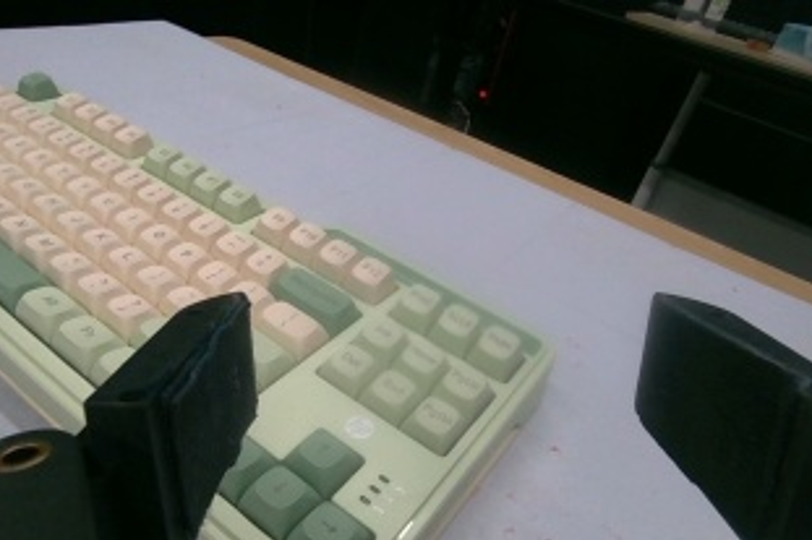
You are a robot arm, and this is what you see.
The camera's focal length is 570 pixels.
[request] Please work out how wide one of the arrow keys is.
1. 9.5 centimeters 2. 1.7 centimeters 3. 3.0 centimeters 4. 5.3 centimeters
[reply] 2
